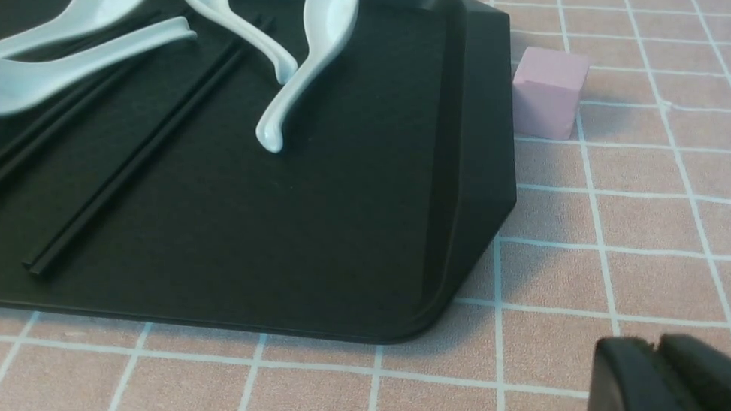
**depth from camera for the surface at <384, 29>
No need to be exact. Don't use digits.**
Forty-seven centimetres.

**depth from camera for the surface at <232, 106>
No need to be exact. Don't use digits.**
Forty-one centimetres.

**depth from camera for the surface at <167, 113>
No need to be exact. Don't use digits.**
Forty centimetres.

**depth from camera for the surface at <107, 22>
No need to be exact. Don't use digits.**
Forty-four centimetres.

**depth from camera for the surface at <34, 260>
No need to be exact. Don't use digits.**
Thirty-one centimetres.

**depth from camera for the surface at <705, 351>
No need to be exact. Don't use digits.**
Eleven centimetres.

**Give me the depth of the surface at <151, 65>. No need to be exact. Don't use digits.**
Forty-three centimetres.

